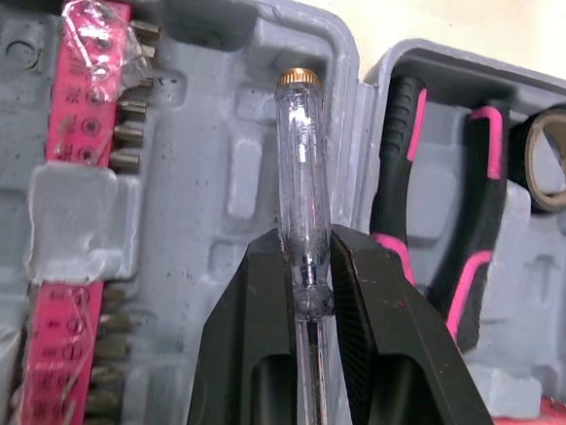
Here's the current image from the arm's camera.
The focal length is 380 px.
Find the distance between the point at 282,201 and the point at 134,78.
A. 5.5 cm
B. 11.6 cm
A
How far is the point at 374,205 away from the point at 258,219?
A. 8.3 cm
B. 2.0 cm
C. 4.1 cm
C
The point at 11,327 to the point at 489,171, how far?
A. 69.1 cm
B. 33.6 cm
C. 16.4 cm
C
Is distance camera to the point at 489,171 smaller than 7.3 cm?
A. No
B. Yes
A
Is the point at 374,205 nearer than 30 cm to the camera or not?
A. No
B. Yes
B
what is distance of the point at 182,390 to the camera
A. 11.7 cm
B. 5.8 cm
A
